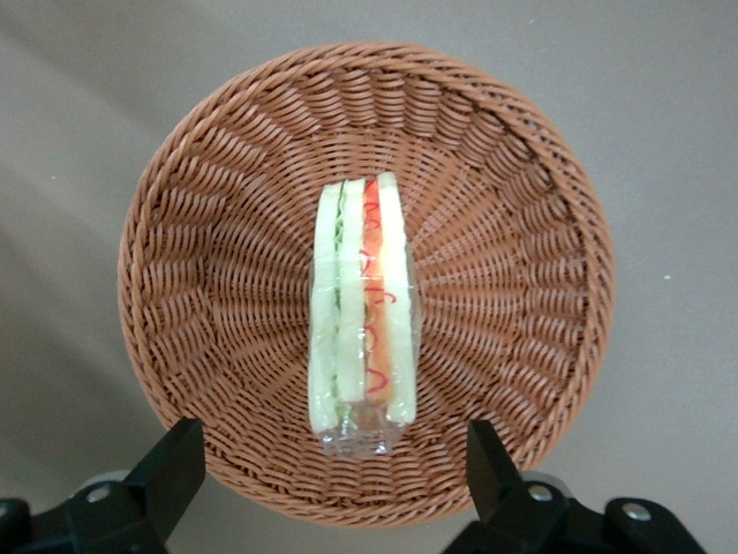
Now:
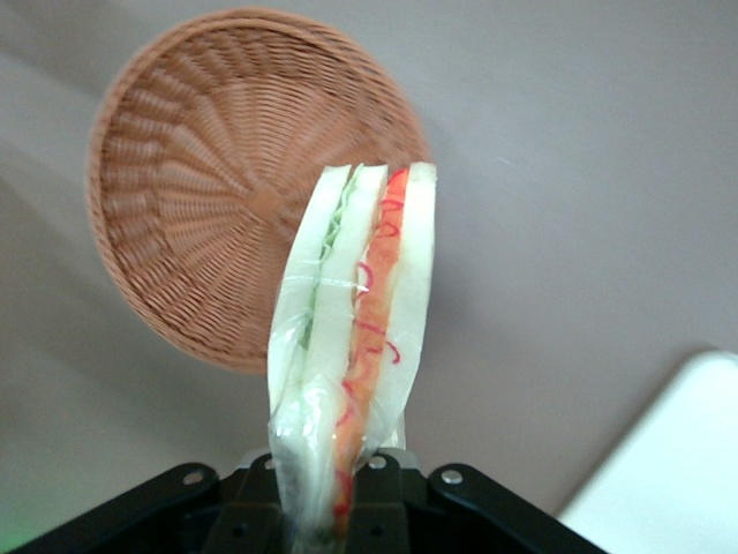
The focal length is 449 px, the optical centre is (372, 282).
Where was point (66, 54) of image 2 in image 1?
[108, 60]
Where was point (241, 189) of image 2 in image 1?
hidden
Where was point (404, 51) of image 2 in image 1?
[567, 124]
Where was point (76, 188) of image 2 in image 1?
[93, 236]
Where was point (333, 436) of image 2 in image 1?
moved
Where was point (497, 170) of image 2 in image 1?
[657, 285]
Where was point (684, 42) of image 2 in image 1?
out of view
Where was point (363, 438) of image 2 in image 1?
moved
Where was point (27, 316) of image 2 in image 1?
out of view
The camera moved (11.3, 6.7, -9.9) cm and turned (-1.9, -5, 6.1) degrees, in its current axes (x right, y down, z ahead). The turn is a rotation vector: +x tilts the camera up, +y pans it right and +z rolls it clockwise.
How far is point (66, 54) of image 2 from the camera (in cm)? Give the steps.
Match in image 1: (108, 60)
Lens distortion: small
Corrected for the turn = (108, 60) rotated by (1.9, 5, -6.1) degrees = (133, 79)
Disparity in x = 133 − 66 = 67 px
Pixels from centre = 133 − 372 = -239 px
Depth = (focal length × move right − pixels from centre × move ahead) / disparity = (449 × 11.3 − (-239) × (-9.9)) / 67 = (5073.7 − 2366.1) / 67 = 2707.6 / 67 = 40.4 cm
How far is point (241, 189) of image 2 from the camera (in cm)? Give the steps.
Match in image 1: hidden, so can't triangulate
Depth ≈ 40.2 cm
